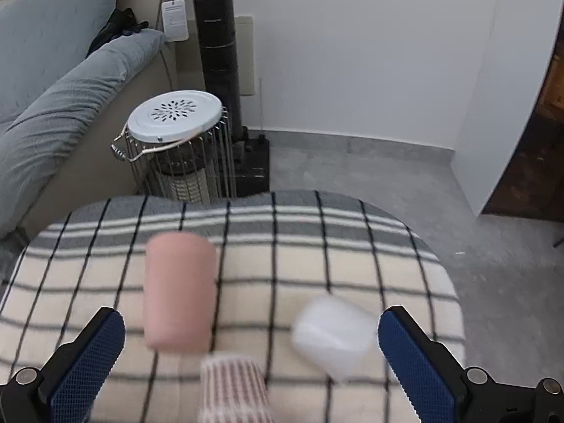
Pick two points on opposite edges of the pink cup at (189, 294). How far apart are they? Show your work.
Real size ≈ 6.8 cm
Edge pixels: (143, 291), (215, 296)
Size in the image = sqrt((215 - 143)^2 + (296 - 291)^2) = 72 px
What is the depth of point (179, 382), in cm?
26.6
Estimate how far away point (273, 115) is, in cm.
121.4
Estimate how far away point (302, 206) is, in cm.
40.8
